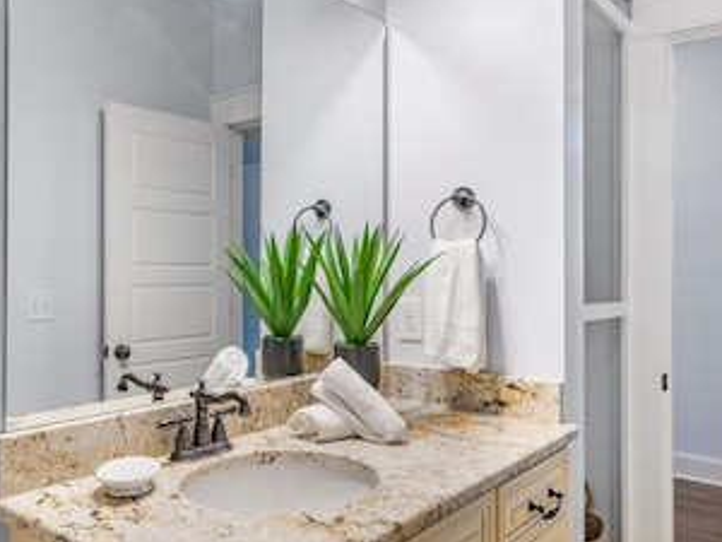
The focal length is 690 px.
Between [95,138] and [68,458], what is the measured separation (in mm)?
612

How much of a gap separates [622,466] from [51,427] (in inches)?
78.2

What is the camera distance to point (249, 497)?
141 centimetres

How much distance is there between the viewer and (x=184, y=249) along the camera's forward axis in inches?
59.5

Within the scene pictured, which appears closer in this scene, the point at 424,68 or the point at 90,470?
the point at 90,470

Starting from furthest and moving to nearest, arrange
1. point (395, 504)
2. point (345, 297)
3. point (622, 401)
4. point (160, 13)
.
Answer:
point (622, 401), point (345, 297), point (160, 13), point (395, 504)

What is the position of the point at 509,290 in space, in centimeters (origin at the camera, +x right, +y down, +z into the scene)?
(37, 5, 193)

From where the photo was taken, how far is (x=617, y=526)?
252cm

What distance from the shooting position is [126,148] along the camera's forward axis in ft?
4.48

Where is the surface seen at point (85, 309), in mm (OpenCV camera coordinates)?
(-535, 74, 1265)

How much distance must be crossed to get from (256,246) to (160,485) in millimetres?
688

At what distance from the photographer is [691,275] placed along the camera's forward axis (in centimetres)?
465

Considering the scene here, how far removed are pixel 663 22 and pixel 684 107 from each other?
2.42m

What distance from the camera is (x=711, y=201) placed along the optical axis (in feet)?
14.9

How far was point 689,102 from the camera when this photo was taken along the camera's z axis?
15.2 ft

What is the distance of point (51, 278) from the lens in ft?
3.95

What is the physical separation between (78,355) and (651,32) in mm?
2117

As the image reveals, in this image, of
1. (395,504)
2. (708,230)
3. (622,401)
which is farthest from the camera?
(708,230)

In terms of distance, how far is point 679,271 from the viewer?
467cm

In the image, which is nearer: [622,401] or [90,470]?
[90,470]

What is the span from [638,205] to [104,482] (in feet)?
6.62

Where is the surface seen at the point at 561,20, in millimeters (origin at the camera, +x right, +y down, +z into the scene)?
(488, -634, 1862)

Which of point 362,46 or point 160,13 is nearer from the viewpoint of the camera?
point 160,13
